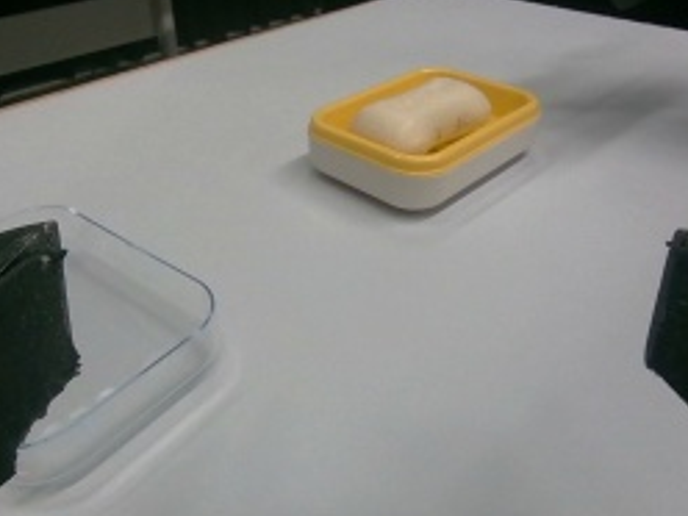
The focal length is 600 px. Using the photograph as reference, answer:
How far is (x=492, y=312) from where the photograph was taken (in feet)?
0.896

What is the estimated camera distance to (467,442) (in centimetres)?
21.8

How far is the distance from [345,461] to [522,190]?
0.211 metres

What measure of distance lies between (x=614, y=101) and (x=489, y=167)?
0.178 metres

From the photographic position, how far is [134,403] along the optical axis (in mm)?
212

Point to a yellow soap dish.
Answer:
[509, 112]

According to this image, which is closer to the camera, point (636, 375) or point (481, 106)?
point (636, 375)

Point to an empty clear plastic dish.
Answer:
(156,287)

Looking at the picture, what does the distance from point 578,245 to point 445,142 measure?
10.0cm

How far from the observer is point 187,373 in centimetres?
22.8

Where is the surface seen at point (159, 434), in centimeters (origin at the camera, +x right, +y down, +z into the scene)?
(-6.7, 6.4, 21.8)

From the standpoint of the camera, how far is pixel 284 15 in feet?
7.859

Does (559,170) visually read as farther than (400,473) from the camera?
Yes

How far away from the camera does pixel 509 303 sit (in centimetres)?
27.8

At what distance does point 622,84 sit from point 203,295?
0.403 metres

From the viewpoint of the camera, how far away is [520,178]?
1.208 ft

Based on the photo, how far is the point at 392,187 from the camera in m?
0.321

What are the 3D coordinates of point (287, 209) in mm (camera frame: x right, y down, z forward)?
(-32, -28, 338)

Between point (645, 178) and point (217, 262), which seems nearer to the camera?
point (217, 262)
